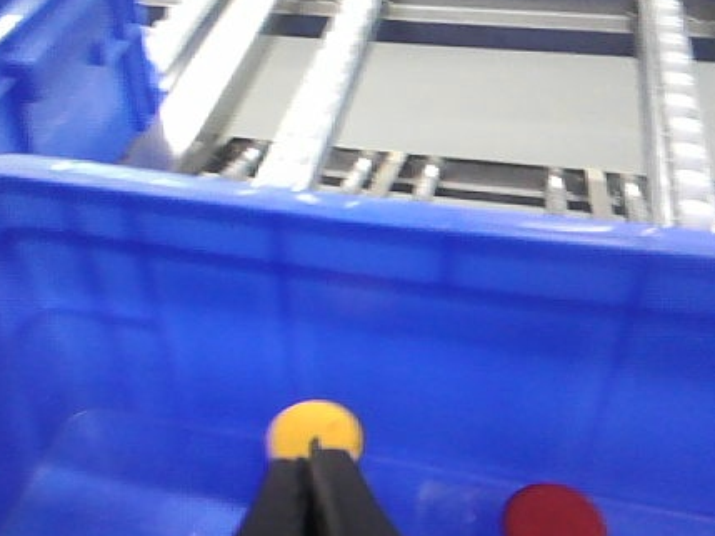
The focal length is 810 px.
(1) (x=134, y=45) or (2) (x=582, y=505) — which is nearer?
(2) (x=582, y=505)

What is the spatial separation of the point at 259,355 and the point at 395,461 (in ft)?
0.29

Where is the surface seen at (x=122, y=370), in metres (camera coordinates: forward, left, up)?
(0.399, 0.117, -0.051)

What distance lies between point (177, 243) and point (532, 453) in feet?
0.60

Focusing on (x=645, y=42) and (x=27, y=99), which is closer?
(x=27, y=99)

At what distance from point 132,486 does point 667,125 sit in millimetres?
442

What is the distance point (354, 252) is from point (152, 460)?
17.0cm

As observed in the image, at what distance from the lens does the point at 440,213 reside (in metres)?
0.30

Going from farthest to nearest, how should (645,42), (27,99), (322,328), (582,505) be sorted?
(645,42)
(27,99)
(322,328)
(582,505)

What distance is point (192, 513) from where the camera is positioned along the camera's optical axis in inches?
15.08

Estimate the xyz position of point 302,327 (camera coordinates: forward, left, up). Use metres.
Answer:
(0.350, 0.024, -0.026)

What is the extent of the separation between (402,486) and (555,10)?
61.4 cm

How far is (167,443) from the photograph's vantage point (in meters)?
0.41

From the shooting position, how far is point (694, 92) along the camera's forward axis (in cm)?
64.0

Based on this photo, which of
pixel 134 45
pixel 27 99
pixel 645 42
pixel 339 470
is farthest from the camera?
pixel 645 42

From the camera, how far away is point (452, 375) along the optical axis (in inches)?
13.72

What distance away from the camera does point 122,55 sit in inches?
22.55

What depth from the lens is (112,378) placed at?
40.5 centimetres

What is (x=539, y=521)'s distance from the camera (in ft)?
0.98

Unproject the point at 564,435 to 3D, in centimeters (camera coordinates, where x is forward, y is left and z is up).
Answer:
(35.8, -8.9, -7.2)

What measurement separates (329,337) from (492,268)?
0.08 metres

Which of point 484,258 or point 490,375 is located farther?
point 490,375

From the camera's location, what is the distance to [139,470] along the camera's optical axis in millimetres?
400
